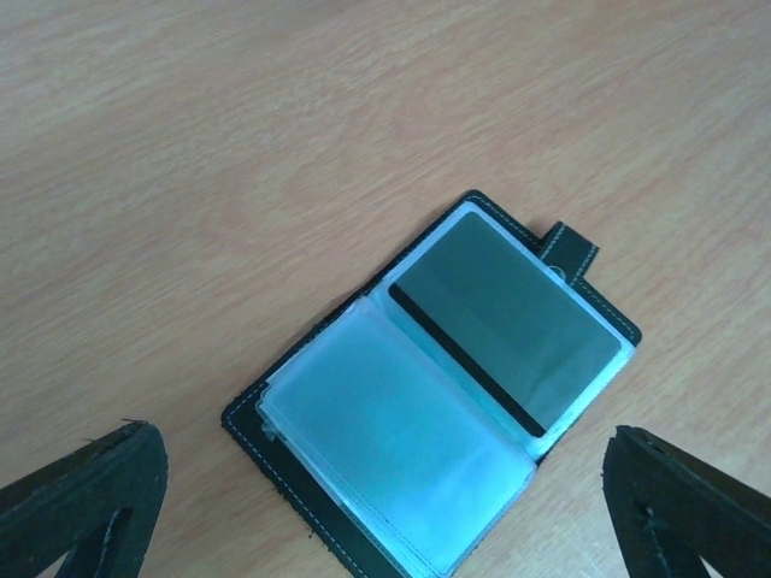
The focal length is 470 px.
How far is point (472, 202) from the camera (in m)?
0.21
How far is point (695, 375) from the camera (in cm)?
21.0
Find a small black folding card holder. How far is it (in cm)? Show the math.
Location: (402, 424)
Opposite edges: (306, 520), (595, 255)
Apparent span = √((595 − 306)² + (520 − 255)²) = 392 px
Physical span ≈ 16.2 cm
Distance from the camera = focal length × physical span ÷ apparent span = 470 × 16.2 ÷ 392 = 19.4 cm
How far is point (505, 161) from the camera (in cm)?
24.1
